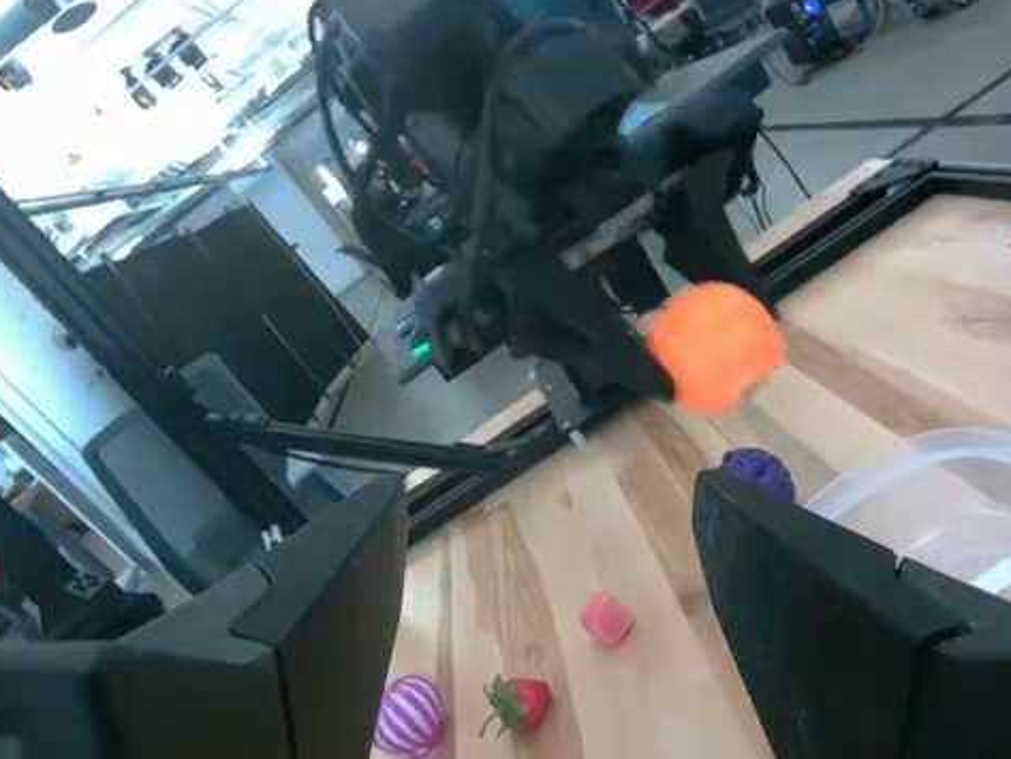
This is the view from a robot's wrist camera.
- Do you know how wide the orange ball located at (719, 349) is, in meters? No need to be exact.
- 0.05 meters
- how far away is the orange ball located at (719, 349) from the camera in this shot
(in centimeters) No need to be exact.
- 27 centimeters
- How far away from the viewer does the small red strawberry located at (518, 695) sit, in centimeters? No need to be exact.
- 43 centimeters
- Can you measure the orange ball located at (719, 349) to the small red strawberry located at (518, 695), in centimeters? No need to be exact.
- 27 centimeters
